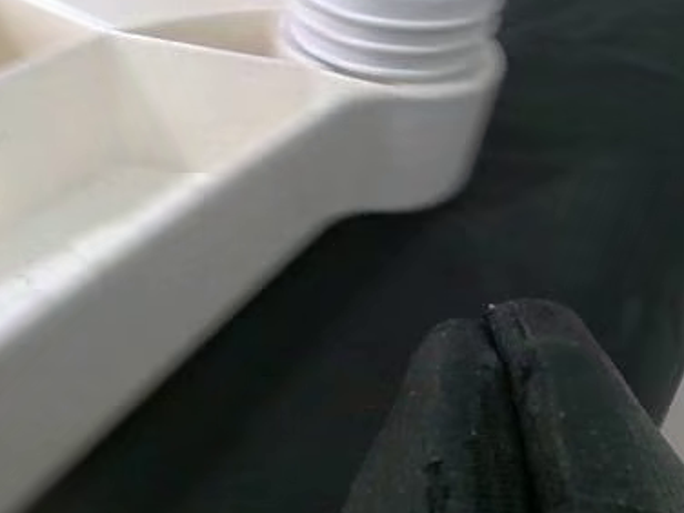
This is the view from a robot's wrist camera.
Roughly how far is point (x=301, y=68) from point (x=663, y=60) in the actual scene?
A: 77.3 centimetres
B: 49.3 centimetres
C: 31.4 centimetres
D: 20.0 centimetres
D: 20.0 centimetres
How far into the scene is point (x=408, y=57), counting from the camera?
A: 19.7 centimetres
B: 37.8 centimetres
A: 19.7 centimetres
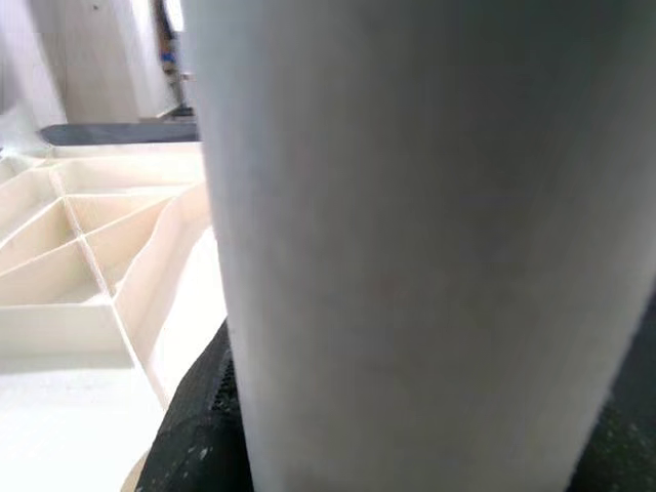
Roughly how far is point (x=619, y=433) from point (x=436, y=343) in the actual scene?
A: 2.2 centimetres
B: 7.9 centimetres
C: 5.1 centimetres
D: 3.4 centimetres
D: 3.4 centimetres
How far into the scene is point (x=542, y=195), counting from the camera?
A: 1.2 centimetres
B: 1.8 centimetres
C: 4.2 centimetres
D: 2.8 centimetres
C: 4.2 centimetres
